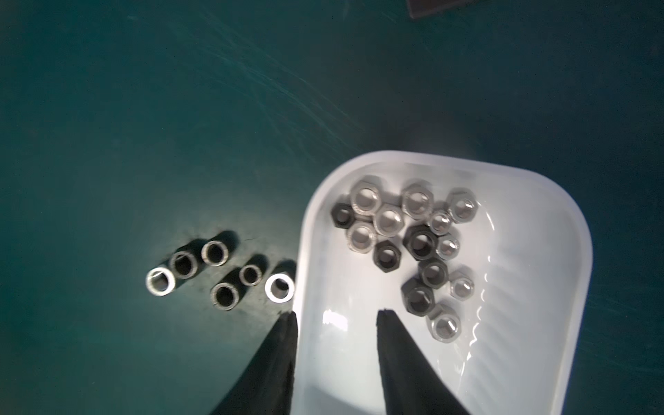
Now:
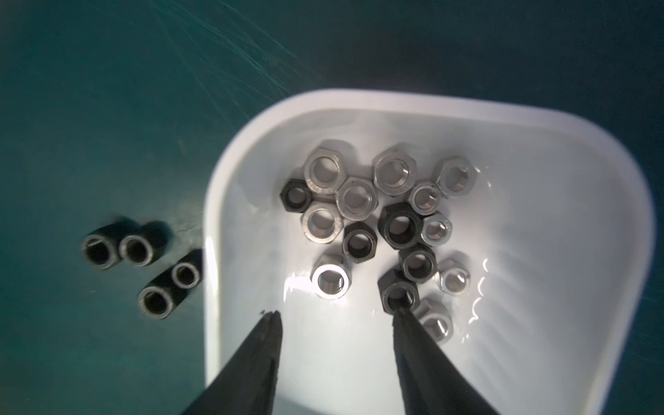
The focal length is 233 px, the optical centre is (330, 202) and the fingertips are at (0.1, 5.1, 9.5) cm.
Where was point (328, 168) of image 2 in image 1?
[365, 196]
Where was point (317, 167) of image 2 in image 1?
[360, 195]
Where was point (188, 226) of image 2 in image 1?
[254, 236]
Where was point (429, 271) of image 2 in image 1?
[442, 279]
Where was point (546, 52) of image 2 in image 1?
[523, 121]
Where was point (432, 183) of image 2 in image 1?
[444, 211]
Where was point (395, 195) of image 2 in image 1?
[417, 219]
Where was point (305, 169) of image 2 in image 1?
[352, 196]
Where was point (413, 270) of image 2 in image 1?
[429, 279]
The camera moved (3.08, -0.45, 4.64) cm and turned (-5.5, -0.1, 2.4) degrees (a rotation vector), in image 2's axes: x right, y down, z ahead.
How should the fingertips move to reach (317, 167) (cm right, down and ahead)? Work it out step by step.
Match in image 1: (360, 195)
Lens distortion: small
Corrected for the turn = (360, 195) rotated by (5.5, 0.1, -2.4) degrees = (360, 171)
Disparity in x = 360 - 317 = 43 px
Pixels from centre = 360 - 330 = 30 px
Depth = (focal length * move right - pixels from centre * move ahead) / disparity = (233 * 3.08 - 30 * 4.64) / 43 = (717.64 - 139.2) / 43 = 578.44 / 43 = 13.5 cm
Right of the camera = (x - centre x) * depth / focal length = (317 - 330) * 13.5 / 233 = -0.8 cm
Down from the camera = (y - centre y) * depth / focal length = (167 - 202) * 13.5 / 233 = -2.0 cm
From the fingertips = (right, down, depth) - fingertips = (-0.8, -2.0, 13.5) - (0.1, 5.1, 9.5) = (-0.9, -7.1, 4.0) cm
Between the fingers? no
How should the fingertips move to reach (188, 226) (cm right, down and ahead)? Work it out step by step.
Match in image 1: (254, 236)
Lens distortion: small
Corrected for the turn = (254, 236) rotated by (5.5, 0.1, -2.4) degrees = (256, 216)
Disparity in x = 256 - 188 = 68 px
Pixels from centre = 256 - 330 = -74 px
Depth = (focal length * move right - pixels from centre * move ahead) / disparity = (233 * 3.08 - (-74) * 4.64) / 68 = (717.64 - (-343.36)) / 68 = 1061 / 68 = 15.6 cm
Right of the camera = (x - centre x) * depth / focal length = (188 - 330) * 15.6 / 233 = -9.5 cm
Down from the camera = (y - centre y) * depth / focal length = (226 - 202) * 15.6 / 233 = 1.6 cm
From the fingertips = (right, down, depth) - fingertips = (-9.5, 1.6, 15.6) - (0.1, 5.1, 9.5) = (-9.6, -3.5, 6.1) cm
Between the fingers? no
